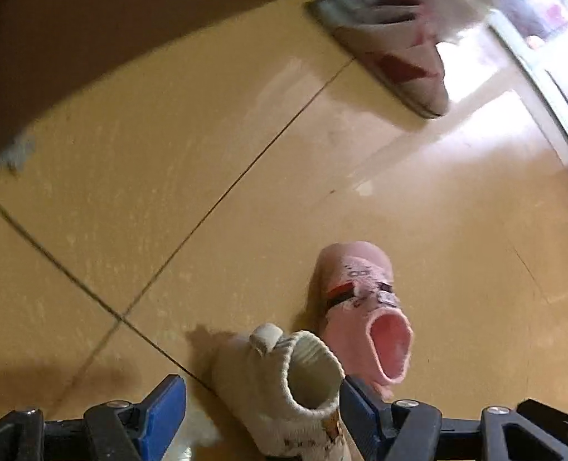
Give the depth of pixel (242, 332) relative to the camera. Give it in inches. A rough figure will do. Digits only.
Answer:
11
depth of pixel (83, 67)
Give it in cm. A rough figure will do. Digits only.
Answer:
23
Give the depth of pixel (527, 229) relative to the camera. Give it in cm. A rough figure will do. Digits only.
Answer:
69
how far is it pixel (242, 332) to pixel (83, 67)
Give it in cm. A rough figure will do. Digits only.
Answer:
21
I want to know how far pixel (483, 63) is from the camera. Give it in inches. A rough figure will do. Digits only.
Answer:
41
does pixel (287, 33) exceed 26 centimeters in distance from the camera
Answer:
Yes.
